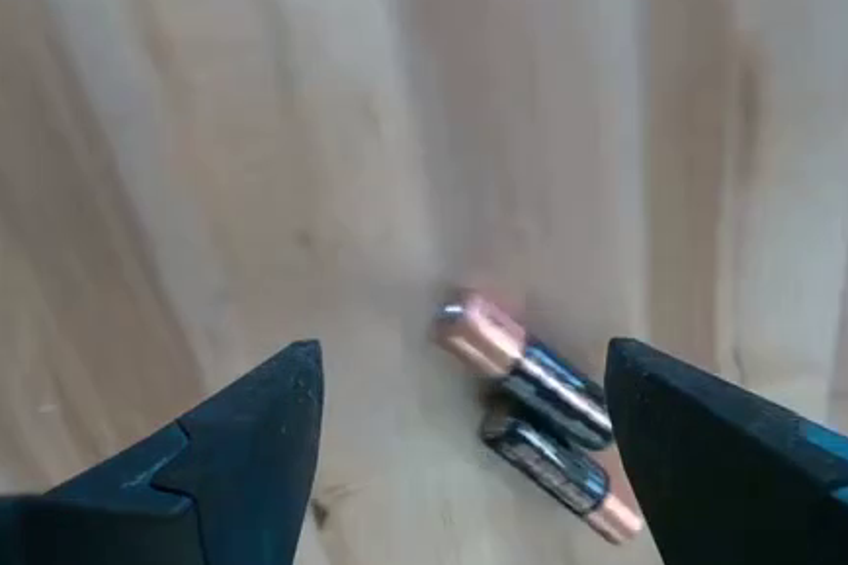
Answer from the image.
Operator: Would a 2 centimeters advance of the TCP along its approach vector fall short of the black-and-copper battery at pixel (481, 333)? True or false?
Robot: true
